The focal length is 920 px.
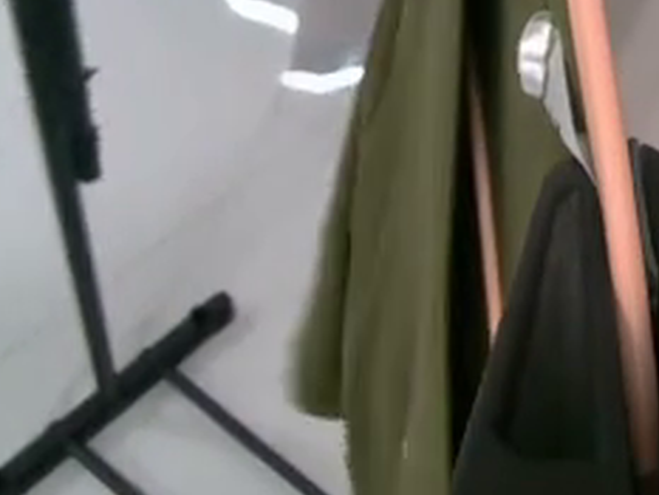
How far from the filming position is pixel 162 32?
66.54 inches

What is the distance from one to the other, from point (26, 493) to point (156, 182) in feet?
1.621

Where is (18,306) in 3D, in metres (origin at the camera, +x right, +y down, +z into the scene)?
(-0.412, 0.078, 1.378)

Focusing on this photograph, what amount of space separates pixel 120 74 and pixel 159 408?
607 mm

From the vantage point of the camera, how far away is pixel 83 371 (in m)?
1.329

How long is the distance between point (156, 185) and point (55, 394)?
14.22 inches

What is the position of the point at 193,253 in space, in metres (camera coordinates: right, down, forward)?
(-0.193, 0.006, 1.445)

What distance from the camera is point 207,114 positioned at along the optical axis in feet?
5.245

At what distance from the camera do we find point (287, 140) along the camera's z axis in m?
1.582

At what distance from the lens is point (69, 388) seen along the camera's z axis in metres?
1.316

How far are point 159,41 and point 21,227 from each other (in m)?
0.426

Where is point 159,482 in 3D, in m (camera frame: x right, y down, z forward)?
(-0.205, 0.295, 1.252)

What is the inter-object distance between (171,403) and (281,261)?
0.881 feet

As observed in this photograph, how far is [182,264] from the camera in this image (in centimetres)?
143.5

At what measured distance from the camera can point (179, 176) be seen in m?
1.522

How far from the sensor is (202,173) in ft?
5.018

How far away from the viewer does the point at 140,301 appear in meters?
1.397
